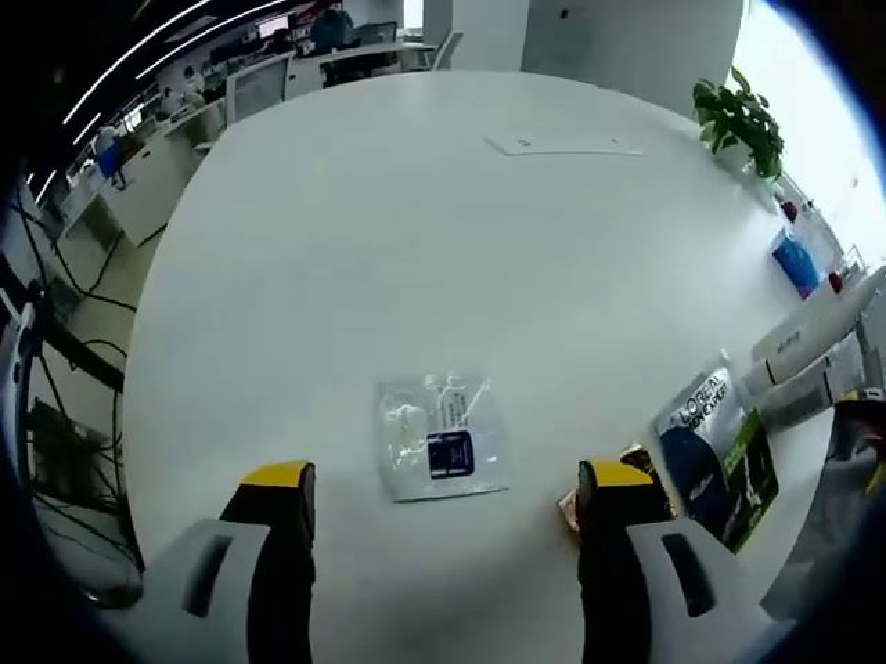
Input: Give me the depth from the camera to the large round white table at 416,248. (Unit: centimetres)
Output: ~20.3 centimeters.
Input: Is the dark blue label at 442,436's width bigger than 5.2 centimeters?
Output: No.
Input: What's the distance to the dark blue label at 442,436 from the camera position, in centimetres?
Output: ~14.1 centimeters.
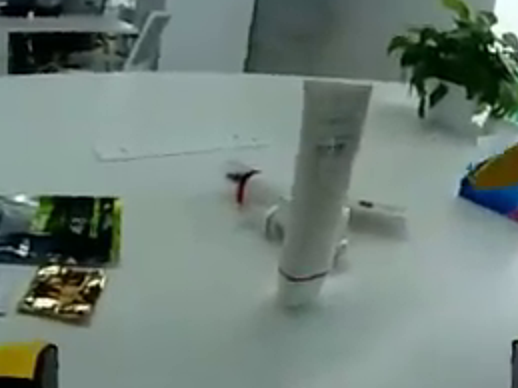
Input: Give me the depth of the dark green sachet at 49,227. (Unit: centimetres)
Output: ~36.6 centimeters.
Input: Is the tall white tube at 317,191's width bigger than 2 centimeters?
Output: Yes.
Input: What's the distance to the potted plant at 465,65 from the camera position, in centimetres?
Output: ~98.6 centimeters.
